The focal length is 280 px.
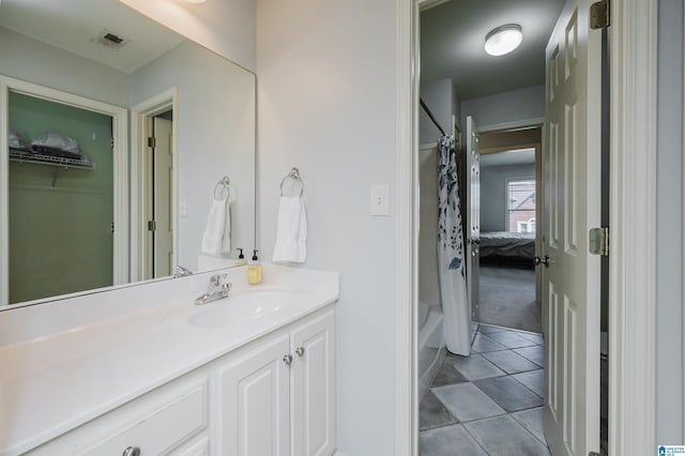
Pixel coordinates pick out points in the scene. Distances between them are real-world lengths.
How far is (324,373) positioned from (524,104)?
347 cm

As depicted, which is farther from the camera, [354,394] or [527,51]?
[527,51]

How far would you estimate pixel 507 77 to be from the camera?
290 centimetres

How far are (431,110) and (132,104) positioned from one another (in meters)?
2.67

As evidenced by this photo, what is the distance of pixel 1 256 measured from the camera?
855mm

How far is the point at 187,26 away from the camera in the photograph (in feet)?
4.17

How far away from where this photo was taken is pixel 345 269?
1.35 metres

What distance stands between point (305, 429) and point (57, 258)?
1.09 meters

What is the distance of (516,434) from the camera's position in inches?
62.2

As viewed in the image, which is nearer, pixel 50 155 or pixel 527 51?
pixel 50 155

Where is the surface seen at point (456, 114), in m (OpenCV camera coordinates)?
(1.32, -1.32, 3.29)

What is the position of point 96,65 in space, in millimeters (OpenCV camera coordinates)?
(-903, -596, 1045)

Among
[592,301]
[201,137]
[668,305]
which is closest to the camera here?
[668,305]

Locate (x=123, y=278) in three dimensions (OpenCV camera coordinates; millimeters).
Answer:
(-841, 195, 1093)

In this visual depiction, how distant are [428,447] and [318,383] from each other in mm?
800

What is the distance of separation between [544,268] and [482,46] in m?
1.87

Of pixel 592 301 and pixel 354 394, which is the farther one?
pixel 354 394

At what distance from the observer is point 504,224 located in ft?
28.2

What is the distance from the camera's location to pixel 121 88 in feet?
3.63

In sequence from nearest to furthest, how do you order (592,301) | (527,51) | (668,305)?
(668,305) → (592,301) → (527,51)

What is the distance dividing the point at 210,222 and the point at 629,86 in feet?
5.51

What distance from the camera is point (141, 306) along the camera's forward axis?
1113 millimetres

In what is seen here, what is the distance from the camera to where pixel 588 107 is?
1.01 metres
